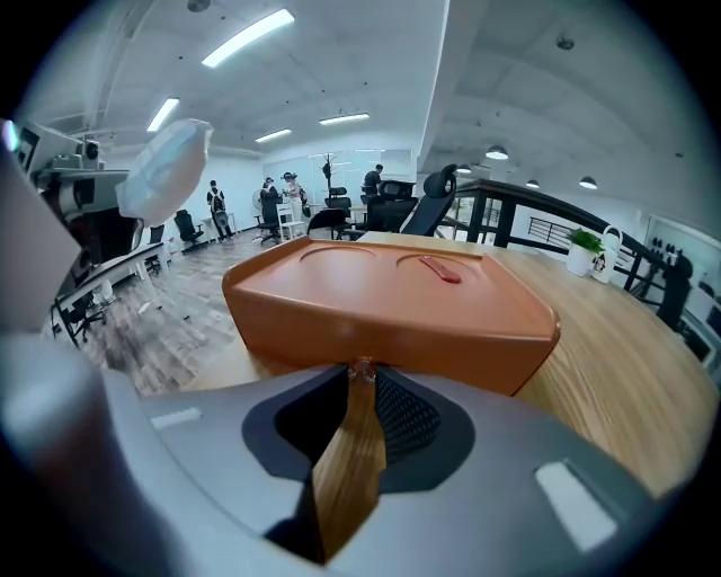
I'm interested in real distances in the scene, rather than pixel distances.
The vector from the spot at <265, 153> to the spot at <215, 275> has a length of 503.2 cm.
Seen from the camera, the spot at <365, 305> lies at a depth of 10.6 cm.
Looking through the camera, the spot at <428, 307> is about 10.5 cm away.
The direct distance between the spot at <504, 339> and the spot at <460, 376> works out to 3.7 cm.
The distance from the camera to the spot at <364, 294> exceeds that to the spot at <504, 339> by 4.2 cm.
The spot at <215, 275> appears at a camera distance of 214.4 cm.
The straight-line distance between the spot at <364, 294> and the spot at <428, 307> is 4.4 cm.
